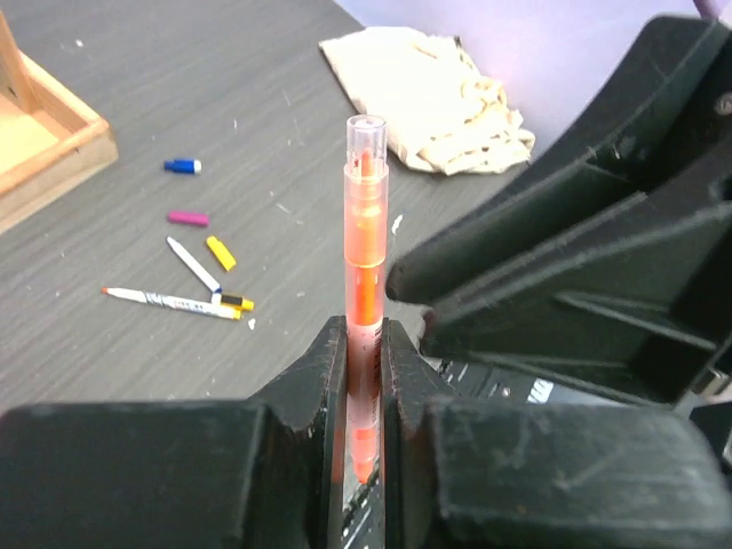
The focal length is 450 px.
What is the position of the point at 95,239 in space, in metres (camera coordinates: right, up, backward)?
(-0.279, 0.038, -0.458)

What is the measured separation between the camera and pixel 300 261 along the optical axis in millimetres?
528

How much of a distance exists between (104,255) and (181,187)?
116 millimetres

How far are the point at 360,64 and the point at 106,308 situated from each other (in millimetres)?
483

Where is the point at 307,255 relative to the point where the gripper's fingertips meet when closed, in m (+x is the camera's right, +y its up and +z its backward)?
(-0.068, 0.041, -0.384)

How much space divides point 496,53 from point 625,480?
810mm

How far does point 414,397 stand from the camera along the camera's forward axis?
83 mm

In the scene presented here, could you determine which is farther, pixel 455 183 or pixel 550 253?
pixel 455 183

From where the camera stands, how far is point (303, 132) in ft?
2.01

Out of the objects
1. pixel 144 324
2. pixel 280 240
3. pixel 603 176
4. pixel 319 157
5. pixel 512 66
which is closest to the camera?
pixel 603 176

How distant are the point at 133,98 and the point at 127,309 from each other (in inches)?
10.85

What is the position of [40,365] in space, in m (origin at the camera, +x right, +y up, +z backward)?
(-0.291, -0.080, -0.396)

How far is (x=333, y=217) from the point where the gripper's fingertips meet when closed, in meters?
0.43

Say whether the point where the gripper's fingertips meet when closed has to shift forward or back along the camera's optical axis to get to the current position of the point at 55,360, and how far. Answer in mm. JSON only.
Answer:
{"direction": "forward", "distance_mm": 252}

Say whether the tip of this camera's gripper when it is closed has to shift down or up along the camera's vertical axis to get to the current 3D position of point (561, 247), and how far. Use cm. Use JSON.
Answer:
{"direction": "up", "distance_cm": 2.4}

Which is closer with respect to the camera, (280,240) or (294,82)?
(280,240)

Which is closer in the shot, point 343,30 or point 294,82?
point 294,82

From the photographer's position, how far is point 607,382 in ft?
0.42

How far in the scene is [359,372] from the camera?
0.12m

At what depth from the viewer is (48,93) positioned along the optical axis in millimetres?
457

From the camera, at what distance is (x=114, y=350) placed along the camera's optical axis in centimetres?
42.1

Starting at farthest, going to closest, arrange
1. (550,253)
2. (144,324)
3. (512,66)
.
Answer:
(512,66) > (144,324) > (550,253)

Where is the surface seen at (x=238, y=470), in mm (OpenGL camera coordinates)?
(-10, -16, -37)

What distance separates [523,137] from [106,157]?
602 mm

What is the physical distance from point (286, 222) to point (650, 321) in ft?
1.52

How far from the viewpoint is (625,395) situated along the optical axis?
5.03 inches

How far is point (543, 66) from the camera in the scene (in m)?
0.70
